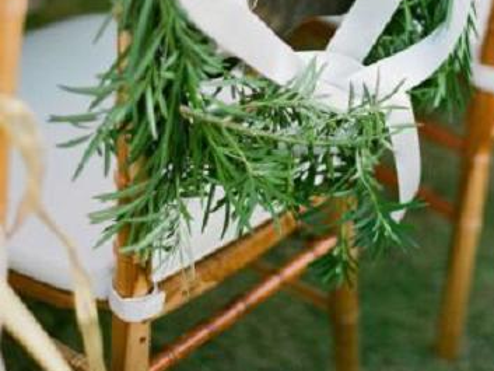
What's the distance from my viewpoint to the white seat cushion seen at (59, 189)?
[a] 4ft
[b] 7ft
b
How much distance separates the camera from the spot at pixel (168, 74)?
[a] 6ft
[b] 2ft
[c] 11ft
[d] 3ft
a
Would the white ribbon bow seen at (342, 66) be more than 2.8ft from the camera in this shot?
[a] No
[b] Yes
b
